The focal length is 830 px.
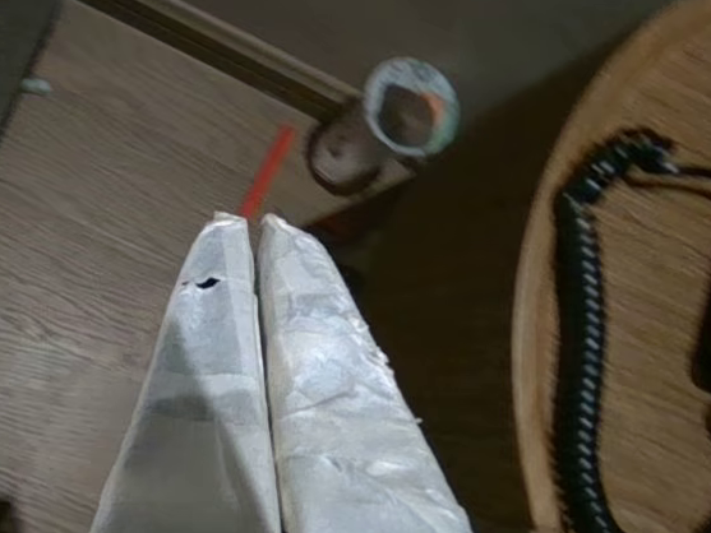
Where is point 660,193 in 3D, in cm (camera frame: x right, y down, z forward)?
(12.7, -3.1, 39.0)

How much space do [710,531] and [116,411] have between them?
644 millimetres

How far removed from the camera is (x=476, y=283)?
37.7cm

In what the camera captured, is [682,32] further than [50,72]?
No

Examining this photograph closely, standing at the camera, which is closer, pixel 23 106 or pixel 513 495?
pixel 513 495

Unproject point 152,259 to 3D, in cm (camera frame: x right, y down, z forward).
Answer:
(-22.9, -0.8, 91.3)

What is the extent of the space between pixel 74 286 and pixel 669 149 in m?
0.665

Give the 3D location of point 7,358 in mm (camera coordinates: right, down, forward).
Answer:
(-371, 99, 831)

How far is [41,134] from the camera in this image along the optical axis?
878 mm

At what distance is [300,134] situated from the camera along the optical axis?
1.008 m

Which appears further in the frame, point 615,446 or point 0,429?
point 0,429

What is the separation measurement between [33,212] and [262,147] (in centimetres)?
28.1

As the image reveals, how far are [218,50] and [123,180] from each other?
0.603 ft

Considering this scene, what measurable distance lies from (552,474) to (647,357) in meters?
0.070

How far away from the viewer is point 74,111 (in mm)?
897

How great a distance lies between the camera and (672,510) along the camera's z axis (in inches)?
14.45

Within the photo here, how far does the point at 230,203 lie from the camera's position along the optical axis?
3.155 ft

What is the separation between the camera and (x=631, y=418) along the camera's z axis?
1.201 feet

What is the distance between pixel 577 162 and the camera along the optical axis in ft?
1.205

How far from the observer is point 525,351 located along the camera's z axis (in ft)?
1.129

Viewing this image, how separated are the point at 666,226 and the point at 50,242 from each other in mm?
665
